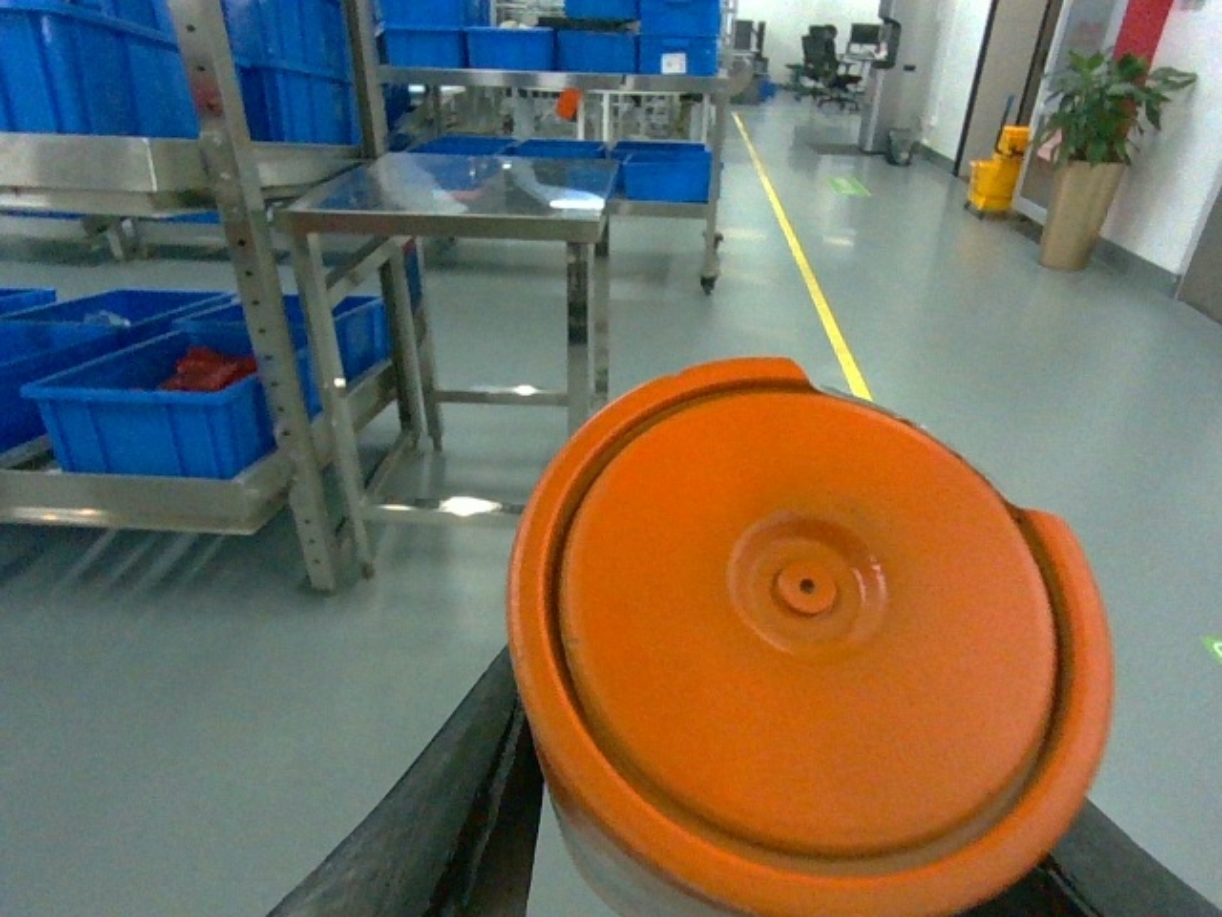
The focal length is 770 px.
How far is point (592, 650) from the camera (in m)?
0.06
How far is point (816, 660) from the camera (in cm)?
6.5
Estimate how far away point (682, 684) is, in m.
0.06
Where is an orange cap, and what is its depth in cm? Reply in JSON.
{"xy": [795, 640], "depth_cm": 6.5}
